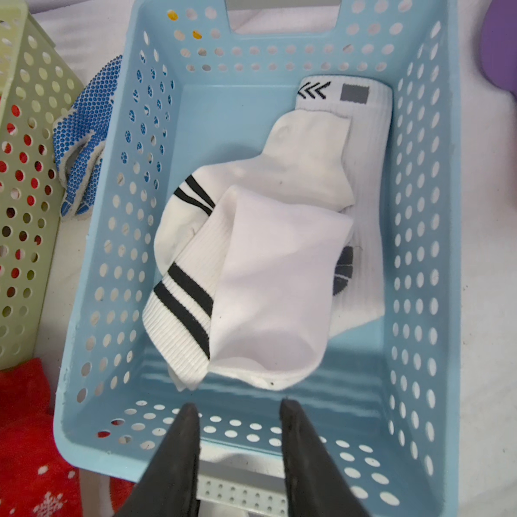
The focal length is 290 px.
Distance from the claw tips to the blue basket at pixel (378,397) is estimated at 16.6 centimetres.
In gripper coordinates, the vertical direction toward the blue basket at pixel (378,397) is down.
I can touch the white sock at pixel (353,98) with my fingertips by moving 9.3 centimetres to the right, 8.7 centimetres up and 20.6 centimetres forward.
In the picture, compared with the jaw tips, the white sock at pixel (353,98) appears higher.
